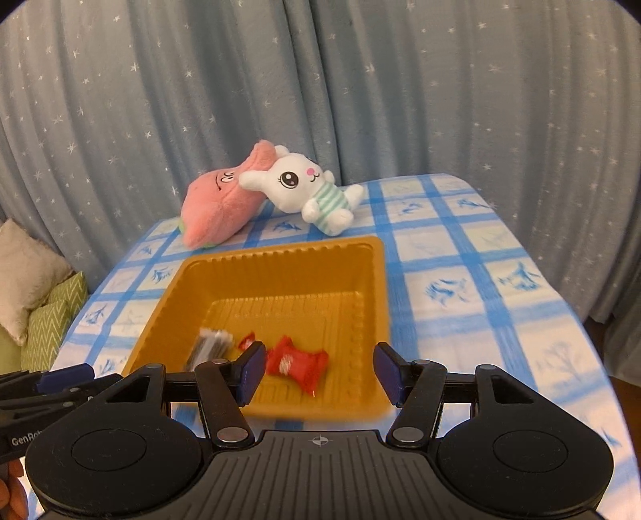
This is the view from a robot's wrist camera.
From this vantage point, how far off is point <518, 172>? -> 61.7 centimetres.
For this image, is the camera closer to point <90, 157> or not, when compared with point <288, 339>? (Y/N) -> N.
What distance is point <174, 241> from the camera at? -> 61.4 centimetres.
